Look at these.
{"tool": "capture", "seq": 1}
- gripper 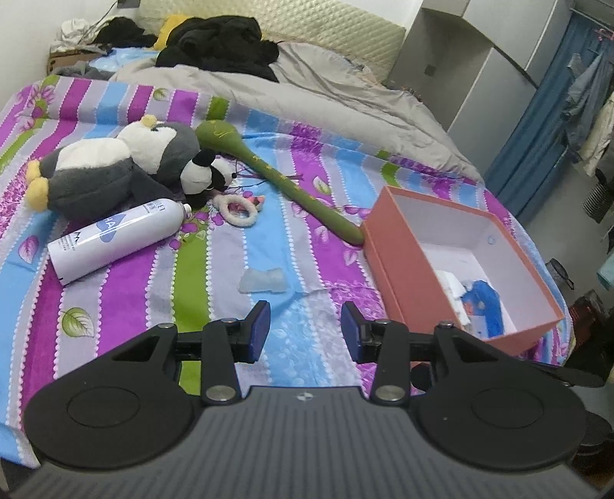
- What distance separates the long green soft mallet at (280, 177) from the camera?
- about 564 mm
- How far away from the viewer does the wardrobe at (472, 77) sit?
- about 1589 mm
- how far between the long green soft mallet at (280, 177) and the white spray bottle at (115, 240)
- about 340 mm
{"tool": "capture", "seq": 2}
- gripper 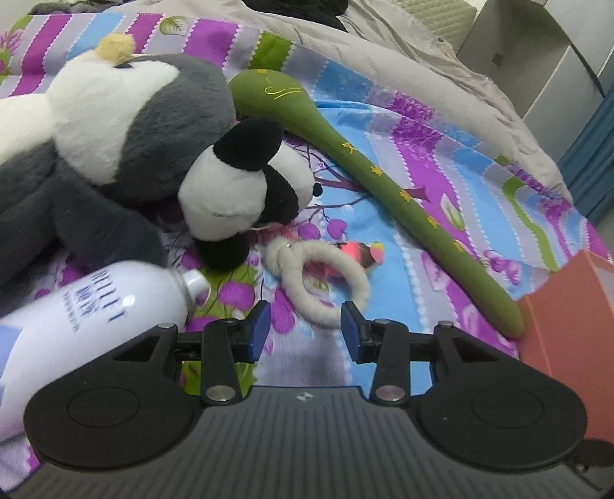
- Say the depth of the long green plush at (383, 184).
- about 275 mm
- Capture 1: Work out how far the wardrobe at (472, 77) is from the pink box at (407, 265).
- about 2019 mm
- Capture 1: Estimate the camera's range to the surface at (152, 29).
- about 1261 mm
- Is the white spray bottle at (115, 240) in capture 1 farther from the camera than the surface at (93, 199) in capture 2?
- yes
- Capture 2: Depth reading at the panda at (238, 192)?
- about 158 mm
